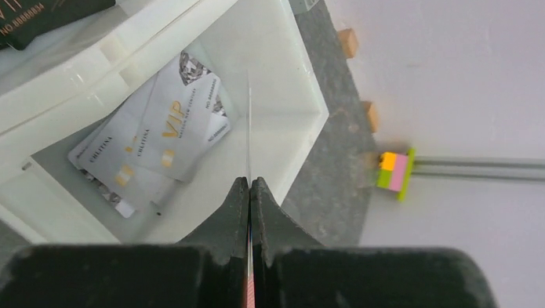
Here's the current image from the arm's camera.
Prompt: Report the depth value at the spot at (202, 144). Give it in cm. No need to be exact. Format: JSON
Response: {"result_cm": 25}

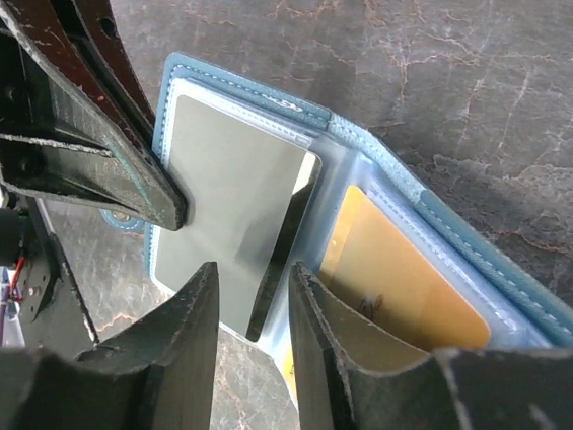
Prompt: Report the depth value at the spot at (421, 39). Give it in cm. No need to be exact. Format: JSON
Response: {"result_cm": 18}

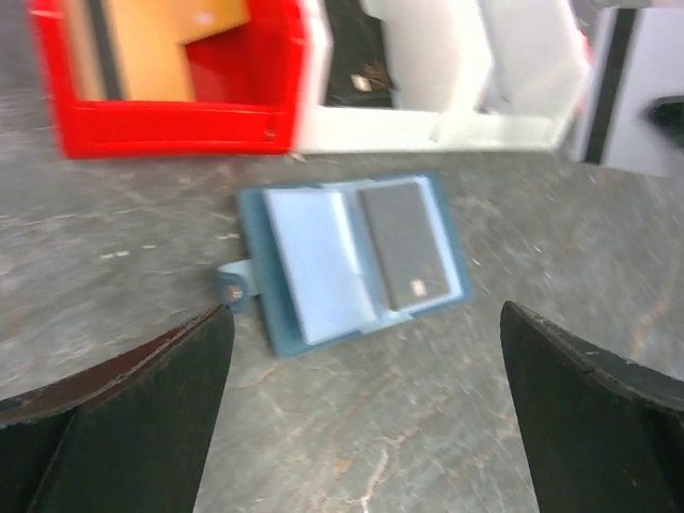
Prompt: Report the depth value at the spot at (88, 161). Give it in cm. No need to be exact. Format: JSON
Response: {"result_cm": 26}

